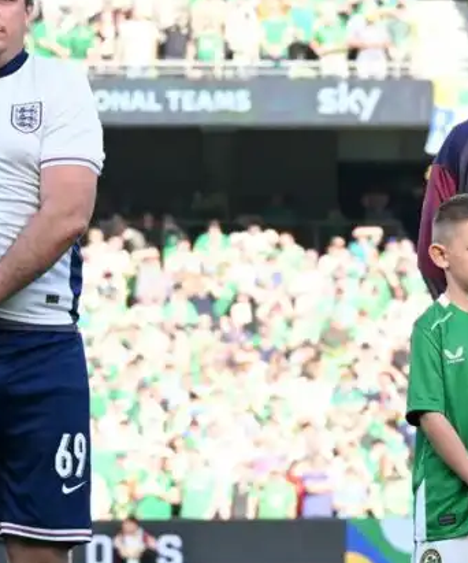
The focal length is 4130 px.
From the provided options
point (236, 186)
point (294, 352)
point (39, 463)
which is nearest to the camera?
point (39, 463)

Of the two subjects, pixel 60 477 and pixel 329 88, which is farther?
pixel 329 88

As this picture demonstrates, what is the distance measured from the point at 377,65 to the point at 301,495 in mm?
6489

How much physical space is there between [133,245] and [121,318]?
8.54 feet

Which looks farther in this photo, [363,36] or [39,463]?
[363,36]

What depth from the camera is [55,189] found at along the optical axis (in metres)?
10.2

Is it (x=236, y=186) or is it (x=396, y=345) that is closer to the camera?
(x=396, y=345)

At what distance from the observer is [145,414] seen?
37498 mm

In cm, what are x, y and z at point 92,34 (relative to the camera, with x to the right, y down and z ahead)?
(-141, -245, 4109)

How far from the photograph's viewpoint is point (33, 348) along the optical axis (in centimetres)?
1023

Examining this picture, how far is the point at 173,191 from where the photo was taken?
47.8 metres

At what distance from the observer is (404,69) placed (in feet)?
136

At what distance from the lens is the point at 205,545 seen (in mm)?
33677

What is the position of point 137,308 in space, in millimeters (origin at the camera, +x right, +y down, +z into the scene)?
(-926, 263, 39630)

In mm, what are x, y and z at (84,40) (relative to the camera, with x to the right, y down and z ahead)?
(-1490, -2395, 41086)

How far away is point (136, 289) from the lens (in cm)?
4041

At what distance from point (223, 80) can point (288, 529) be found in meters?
7.67

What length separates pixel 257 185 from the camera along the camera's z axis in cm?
4779

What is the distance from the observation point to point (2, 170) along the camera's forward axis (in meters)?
10.2

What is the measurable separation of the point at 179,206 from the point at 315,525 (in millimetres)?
13606

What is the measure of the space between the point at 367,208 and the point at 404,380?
695 cm

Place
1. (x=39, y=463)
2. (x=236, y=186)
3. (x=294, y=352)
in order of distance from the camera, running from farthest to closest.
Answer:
(x=236, y=186)
(x=294, y=352)
(x=39, y=463)

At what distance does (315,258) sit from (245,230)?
2.73 m
